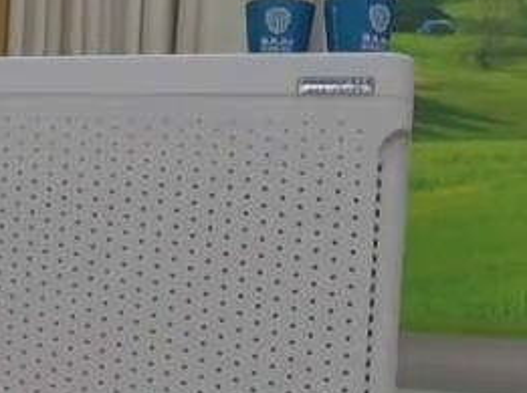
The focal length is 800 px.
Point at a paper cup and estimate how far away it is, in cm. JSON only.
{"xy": [279, 1], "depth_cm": 87.0}
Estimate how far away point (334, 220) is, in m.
0.738
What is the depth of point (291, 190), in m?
0.748
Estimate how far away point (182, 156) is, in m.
0.775
